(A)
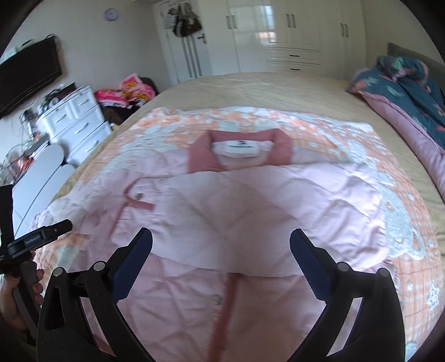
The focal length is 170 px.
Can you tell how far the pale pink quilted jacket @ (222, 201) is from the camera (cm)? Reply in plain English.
That's 23.8cm.
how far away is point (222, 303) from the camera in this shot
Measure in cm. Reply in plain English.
Around 16.8cm.
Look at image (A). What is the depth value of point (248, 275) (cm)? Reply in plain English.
Its depth is about 18.6cm.
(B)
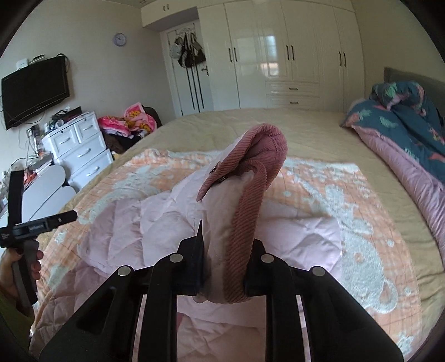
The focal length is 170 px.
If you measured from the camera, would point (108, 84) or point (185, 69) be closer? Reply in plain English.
Should be point (108, 84).
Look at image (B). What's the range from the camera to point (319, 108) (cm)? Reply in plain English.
200.1cm.
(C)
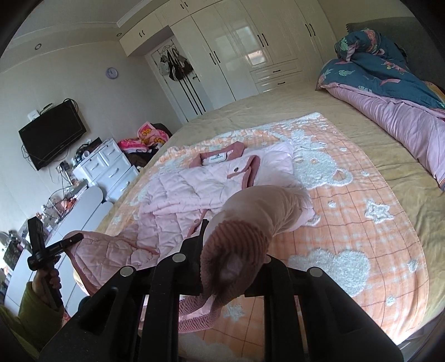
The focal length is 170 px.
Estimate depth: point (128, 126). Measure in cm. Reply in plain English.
221.0cm or so.
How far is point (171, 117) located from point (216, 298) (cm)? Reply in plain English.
approx 364.8cm
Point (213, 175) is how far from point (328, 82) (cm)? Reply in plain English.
Roughly 91.8cm in a straight line.
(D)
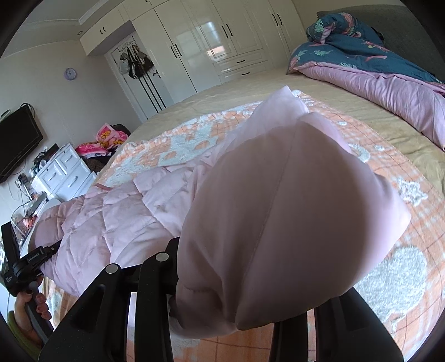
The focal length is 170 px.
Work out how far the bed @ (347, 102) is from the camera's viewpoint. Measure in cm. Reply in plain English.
The depth is 41.5cm.
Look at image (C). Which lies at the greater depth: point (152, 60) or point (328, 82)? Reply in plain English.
Point (152, 60).
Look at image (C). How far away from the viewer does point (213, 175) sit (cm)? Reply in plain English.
It's 48.5cm away.
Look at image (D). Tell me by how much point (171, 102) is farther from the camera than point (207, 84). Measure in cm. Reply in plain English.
Looks like 60.7cm.
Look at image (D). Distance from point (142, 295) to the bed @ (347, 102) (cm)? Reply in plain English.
My estimate is 67.0cm.
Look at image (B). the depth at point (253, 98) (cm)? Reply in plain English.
Depth: 220.8cm.
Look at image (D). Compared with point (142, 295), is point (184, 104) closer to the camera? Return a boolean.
False
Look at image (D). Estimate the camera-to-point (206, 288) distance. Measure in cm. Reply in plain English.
Its depth is about 6.1cm.
